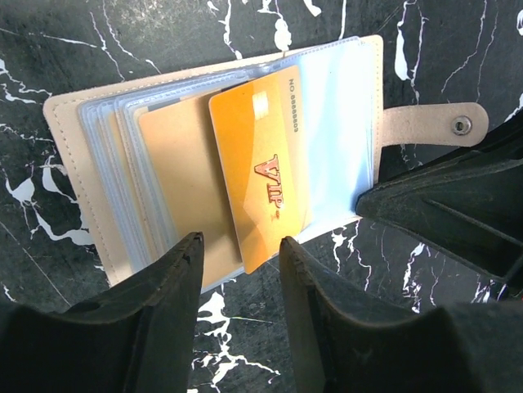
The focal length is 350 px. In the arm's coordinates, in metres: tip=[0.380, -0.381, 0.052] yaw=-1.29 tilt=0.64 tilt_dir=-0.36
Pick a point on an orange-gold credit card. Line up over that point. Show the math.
Orange-gold credit card: pixel (255, 126)
Where the gripper would land: (221, 222)
Error right in the image ≈ 0.014 m
Error up in the image ≈ 0.045 m
Image right, in the arm's axes = (cos(yaw), sin(yaw)) = (cos(-1.29), sin(-1.29)) = (0.277, -0.961)
Image up, in the arm's axes = (-sin(yaw), cos(yaw)) = (0.961, 0.277)
Move = error right × image right + error up × image up = 0.014 × (0.277, -0.961) + 0.045 × (0.961, 0.277) = (0.047, -0.001) m
Goal = tip + move = (0.380, -0.381) + (0.047, -0.001) = (0.427, -0.382) m
Length of the move = √(0.047² + (-0.001)²) = 0.047 m
Lined up to begin with (within 0.02 m)? 0.047 ≥ 0.02, so no
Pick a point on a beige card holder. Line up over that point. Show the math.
Beige card holder: pixel (426, 123)
Where the gripper would land: (221, 222)
Error right in the image ≈ 0.114 m
Error up in the image ≈ 0.041 m
Image right, in the arm's axes = (cos(yaw), sin(yaw)) = (cos(-1.29), sin(-1.29)) = (0.277, -0.961)
Image up, in the arm's axes = (-sin(yaw), cos(yaw)) = (0.961, 0.277)
Move = error right × image right + error up × image up = 0.114 × (0.277, -0.961) + 0.041 × (0.961, 0.277) = (0.071, -0.098) m
Goal = tip + move = (0.380, -0.381) + (0.071, -0.098) = (0.451, -0.479) m
Length of the move = √(0.071² + (-0.098)²) = 0.121 m
Lined up to begin with (within 0.02 m)? 0.121 ≥ 0.02, so no
